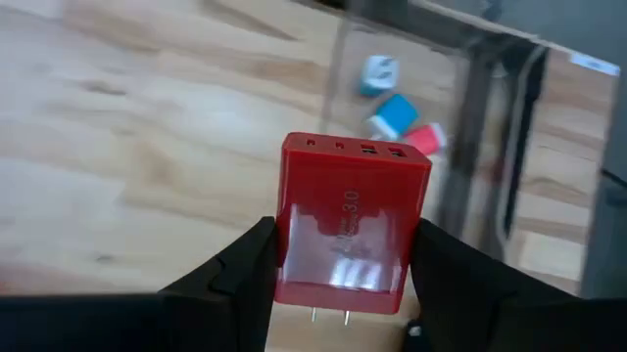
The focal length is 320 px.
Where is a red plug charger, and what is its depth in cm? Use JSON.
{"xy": [354, 180], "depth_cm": 9.0}
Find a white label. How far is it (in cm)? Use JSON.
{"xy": [584, 60], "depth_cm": 37.5}
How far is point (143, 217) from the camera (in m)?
0.300
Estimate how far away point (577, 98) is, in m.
0.373
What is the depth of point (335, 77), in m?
0.331
